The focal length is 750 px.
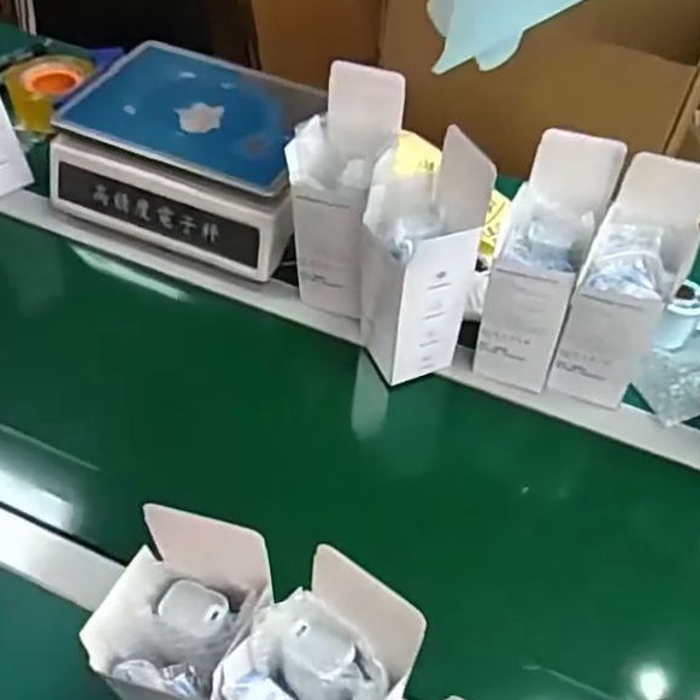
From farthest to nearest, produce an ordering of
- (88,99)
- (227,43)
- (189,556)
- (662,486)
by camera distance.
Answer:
(227,43)
(662,486)
(88,99)
(189,556)

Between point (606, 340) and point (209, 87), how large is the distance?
518 millimetres

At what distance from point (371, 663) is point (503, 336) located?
1.238ft

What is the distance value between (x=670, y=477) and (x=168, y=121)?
0.75 metres

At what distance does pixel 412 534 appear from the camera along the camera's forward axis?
78.5 centimetres

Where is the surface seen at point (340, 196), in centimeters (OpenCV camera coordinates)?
(-0.9, -14.3, 70.6)

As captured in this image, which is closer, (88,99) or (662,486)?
(88,99)

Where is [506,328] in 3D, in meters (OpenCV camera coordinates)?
(0.147, -0.020, 0.705)

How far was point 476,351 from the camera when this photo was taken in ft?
2.44

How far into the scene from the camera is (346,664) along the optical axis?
1.365 ft

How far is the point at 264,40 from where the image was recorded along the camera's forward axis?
1.45 m

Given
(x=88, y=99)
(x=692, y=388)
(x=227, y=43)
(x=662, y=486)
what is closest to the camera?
(x=692, y=388)

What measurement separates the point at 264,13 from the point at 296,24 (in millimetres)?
63

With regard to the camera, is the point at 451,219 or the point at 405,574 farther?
the point at 405,574

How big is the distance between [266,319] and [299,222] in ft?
0.47

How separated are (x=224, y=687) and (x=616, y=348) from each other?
445 millimetres

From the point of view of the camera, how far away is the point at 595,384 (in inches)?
28.43

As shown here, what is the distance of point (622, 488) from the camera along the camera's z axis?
1.00 meters

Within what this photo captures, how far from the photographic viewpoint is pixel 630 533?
3.314 feet

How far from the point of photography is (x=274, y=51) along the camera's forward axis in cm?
146.2

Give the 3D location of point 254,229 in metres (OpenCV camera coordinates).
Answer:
(-0.100, -0.126, 0.795)

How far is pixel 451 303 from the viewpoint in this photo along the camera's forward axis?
0.69 metres

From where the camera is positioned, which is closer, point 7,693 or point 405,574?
point 7,693
